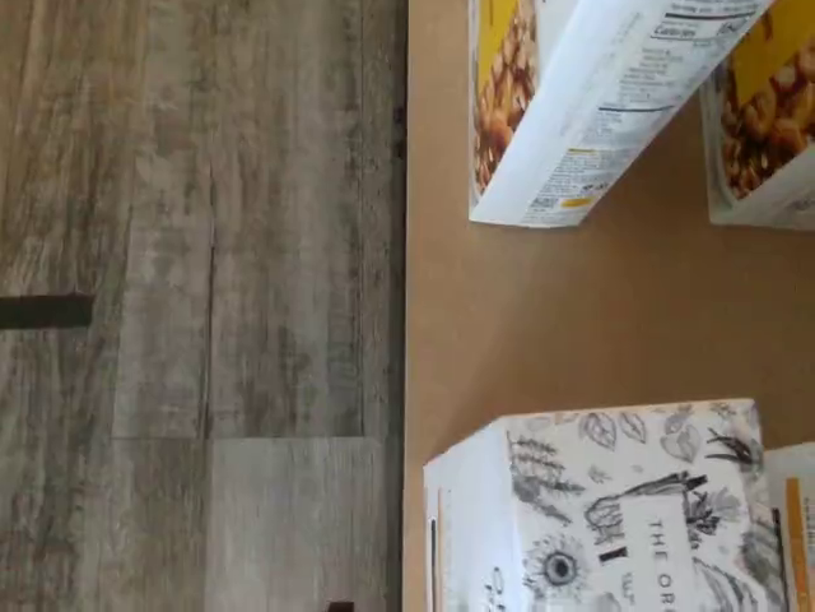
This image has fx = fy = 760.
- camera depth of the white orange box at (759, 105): 14.1 in
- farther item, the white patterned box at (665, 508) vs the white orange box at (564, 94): The white orange box
